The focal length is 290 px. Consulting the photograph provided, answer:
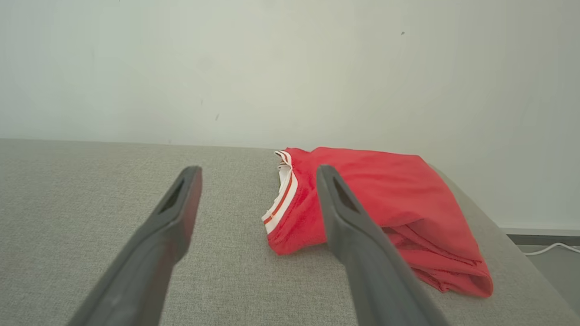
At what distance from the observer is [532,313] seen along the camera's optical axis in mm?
288

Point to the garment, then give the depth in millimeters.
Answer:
[399,197], 311 millimeters

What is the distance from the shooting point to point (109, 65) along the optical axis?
56.6 centimetres

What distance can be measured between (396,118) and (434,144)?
0.120m

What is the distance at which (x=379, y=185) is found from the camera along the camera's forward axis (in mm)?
317

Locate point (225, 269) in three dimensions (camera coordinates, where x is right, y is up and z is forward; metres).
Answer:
(-0.062, -0.101, 0.278)

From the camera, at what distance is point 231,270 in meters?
0.278

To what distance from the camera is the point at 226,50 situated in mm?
564

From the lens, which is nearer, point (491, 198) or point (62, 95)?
point (62, 95)

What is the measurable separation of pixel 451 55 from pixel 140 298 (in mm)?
690

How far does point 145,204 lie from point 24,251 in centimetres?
12.1

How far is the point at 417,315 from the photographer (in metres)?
0.057

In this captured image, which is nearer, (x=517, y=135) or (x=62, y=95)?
(x=62, y=95)

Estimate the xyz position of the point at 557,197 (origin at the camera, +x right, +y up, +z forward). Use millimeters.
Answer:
(699, -91, 794)

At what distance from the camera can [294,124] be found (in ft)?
2.136

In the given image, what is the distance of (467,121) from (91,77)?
0.835m

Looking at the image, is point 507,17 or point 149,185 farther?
point 507,17

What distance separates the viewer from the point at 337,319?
0.256 m
